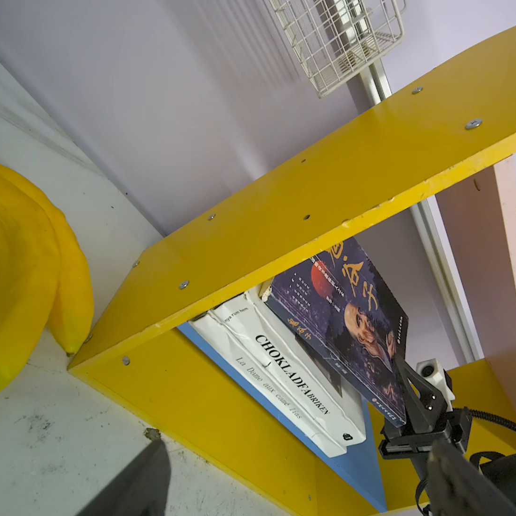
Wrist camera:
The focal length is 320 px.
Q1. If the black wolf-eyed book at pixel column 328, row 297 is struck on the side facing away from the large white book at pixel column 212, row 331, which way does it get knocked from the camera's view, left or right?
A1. left

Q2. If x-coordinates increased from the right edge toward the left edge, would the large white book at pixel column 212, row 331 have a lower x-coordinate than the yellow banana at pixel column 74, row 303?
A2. yes

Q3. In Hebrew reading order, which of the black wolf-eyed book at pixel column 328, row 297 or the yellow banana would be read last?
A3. the yellow banana

